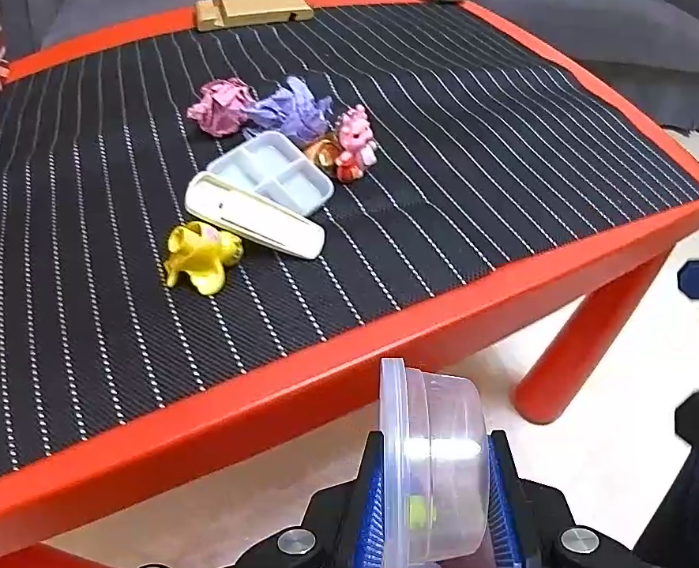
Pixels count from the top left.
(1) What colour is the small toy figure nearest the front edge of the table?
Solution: Yellow
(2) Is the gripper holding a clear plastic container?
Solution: Yes, it is.
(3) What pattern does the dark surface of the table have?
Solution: It has thin, pale, dashed-looking stripes running across it.
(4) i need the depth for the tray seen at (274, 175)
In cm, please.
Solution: About 27.0 cm
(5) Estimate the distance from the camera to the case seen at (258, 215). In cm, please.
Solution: About 24.4 cm
